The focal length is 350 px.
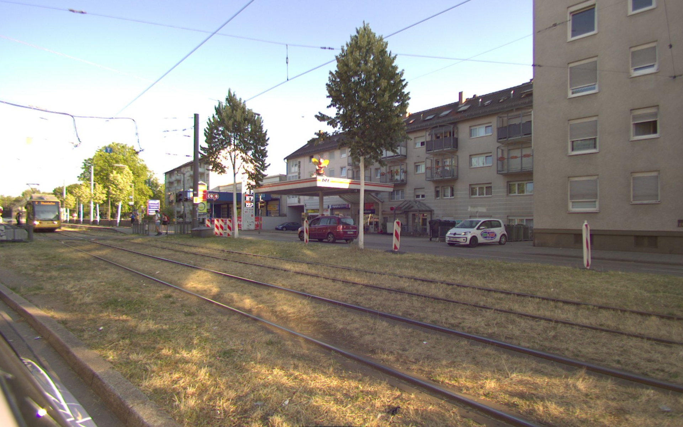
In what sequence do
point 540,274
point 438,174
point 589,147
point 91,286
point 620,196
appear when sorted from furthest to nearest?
1. point 438,174
2. point 589,147
3. point 620,196
4. point 540,274
5. point 91,286

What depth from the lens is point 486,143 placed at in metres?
35.0

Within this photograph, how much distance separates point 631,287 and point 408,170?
3576 centimetres

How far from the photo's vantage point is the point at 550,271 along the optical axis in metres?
8.58

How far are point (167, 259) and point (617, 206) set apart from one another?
1884 centimetres

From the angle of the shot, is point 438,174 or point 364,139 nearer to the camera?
point 364,139

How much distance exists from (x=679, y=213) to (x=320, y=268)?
15089mm

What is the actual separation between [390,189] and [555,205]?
23.1 meters

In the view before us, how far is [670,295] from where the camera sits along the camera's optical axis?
621 cm

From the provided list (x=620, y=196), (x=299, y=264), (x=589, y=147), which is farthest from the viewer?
(x=589, y=147)

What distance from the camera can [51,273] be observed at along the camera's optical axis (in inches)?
330

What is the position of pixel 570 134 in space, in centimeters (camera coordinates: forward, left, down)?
(1720, -1136, -366)

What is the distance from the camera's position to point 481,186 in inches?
1395

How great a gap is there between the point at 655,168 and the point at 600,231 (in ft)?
10.7

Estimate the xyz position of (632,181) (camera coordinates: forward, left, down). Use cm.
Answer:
(1549, -1291, -131)

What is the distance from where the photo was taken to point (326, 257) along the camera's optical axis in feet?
40.8

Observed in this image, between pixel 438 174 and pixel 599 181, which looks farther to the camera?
pixel 438 174

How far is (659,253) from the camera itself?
1473 cm

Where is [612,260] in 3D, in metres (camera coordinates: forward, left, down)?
(13.13, -10.22, 1.74)

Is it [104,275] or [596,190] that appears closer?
[104,275]

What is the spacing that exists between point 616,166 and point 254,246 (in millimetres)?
16658

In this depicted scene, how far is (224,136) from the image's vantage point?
18.7m

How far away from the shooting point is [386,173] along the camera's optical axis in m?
42.5
